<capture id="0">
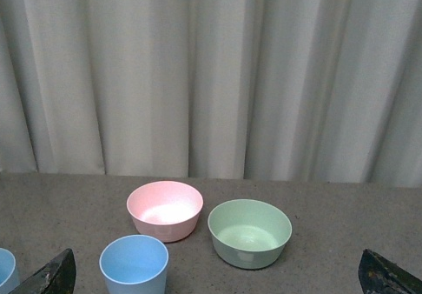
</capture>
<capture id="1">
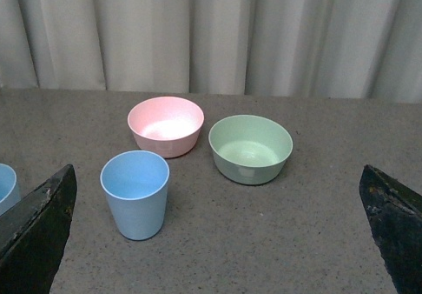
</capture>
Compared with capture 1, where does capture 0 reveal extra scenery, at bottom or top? top
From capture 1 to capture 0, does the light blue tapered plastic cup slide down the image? yes
